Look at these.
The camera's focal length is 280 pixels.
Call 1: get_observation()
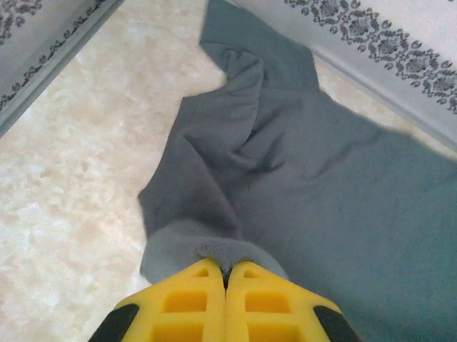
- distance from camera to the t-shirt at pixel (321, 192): 441mm
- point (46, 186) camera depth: 361mm
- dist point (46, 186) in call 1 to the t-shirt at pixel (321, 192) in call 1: 392mm
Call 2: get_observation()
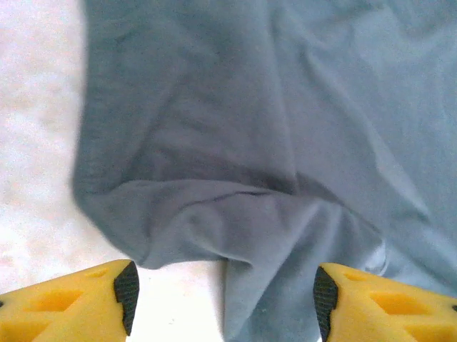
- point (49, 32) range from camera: 150mm
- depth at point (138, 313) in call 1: 61mm
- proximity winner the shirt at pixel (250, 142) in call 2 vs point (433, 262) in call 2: The shirt at pixel (250, 142) in call 2
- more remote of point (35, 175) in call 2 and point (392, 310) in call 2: Point (35, 175) in call 2
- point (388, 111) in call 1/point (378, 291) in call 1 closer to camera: Point (378, 291) in call 1
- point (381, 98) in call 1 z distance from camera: 532mm
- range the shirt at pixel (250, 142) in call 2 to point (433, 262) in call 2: 230mm
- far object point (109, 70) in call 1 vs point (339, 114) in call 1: Point (339, 114) in call 1
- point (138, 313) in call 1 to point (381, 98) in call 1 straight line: 595mm
